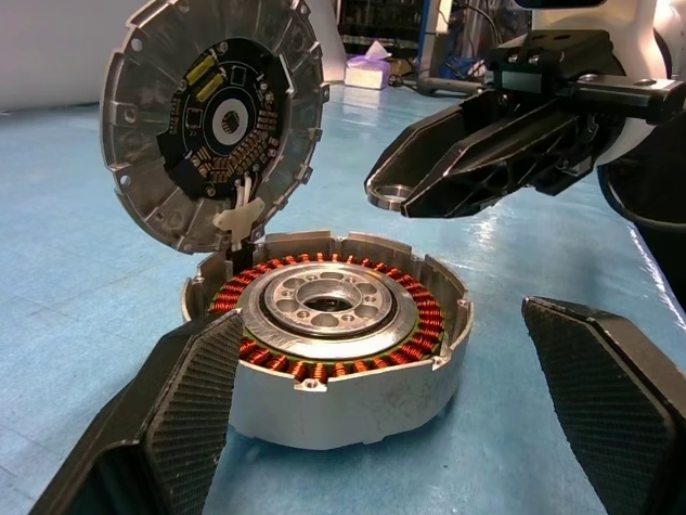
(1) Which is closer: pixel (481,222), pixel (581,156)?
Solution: Pixel (581,156)
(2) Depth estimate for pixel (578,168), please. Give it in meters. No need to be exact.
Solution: Roughly 0.17 meters
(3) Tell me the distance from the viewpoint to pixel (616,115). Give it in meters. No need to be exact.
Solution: Roughly 0.15 meters
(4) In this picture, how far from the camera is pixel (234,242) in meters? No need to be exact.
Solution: Roughly 0.16 meters
